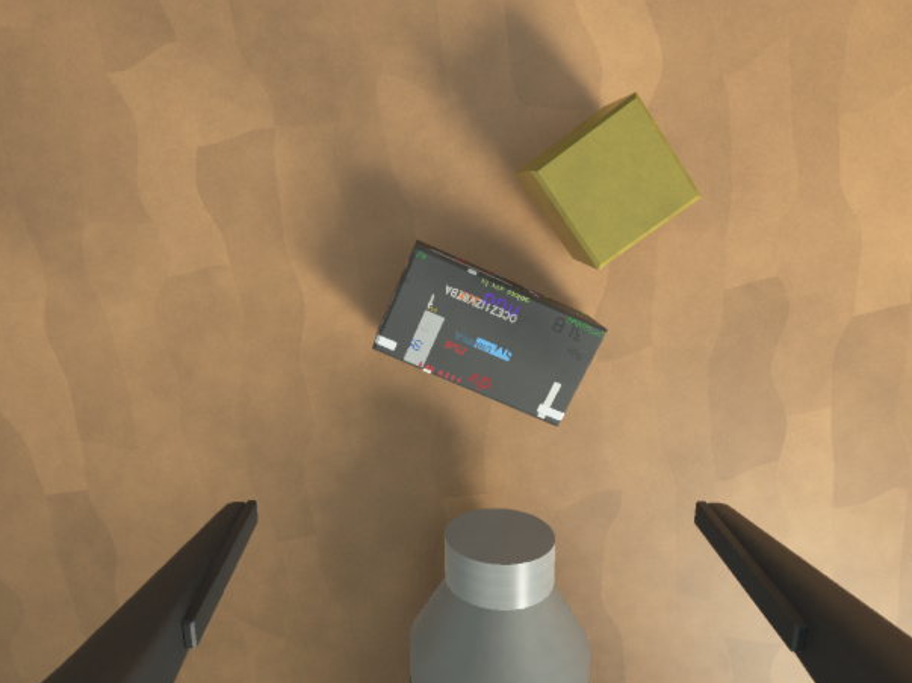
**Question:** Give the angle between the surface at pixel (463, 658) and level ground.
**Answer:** about 43 degrees

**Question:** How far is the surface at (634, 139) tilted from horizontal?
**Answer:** about 0 degrees

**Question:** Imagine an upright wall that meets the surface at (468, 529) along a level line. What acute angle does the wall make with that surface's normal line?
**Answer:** about 90 degrees

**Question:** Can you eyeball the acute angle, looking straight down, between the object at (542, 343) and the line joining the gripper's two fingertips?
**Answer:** about 24 degrees

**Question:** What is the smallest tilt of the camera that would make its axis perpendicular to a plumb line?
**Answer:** about 77 degrees

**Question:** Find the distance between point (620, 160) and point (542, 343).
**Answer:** about 5 cm

